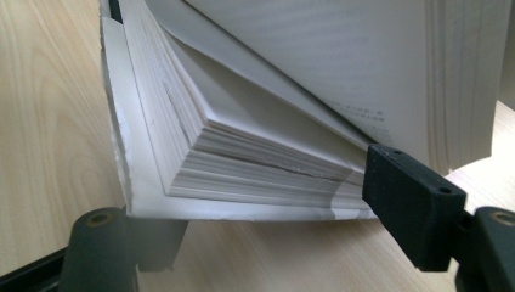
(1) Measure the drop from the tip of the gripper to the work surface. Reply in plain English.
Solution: The tips are 8.0 cm up.
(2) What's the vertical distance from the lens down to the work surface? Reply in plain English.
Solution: The camera is at 16.7 cm.
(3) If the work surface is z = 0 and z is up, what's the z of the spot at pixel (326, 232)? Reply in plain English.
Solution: It's 0.0 cm up.
